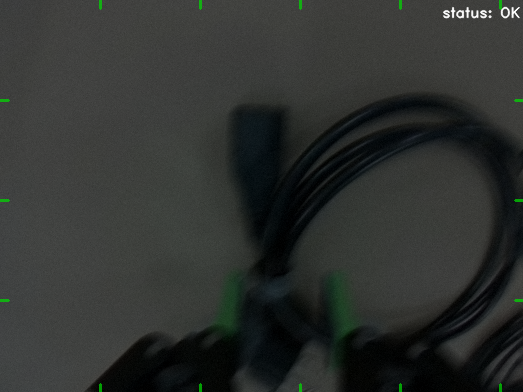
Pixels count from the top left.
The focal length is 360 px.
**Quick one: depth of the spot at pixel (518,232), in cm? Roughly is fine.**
About 16 cm from the camera.

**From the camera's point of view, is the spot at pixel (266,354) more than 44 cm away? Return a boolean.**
false

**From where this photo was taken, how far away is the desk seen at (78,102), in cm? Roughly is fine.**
15 cm, roughly.

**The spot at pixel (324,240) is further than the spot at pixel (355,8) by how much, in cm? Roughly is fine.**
by 5 cm

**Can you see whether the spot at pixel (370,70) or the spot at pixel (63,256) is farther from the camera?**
The spot at pixel (63,256) sits farther back.

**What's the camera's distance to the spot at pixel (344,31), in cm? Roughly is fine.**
I'd estimate 14 cm.

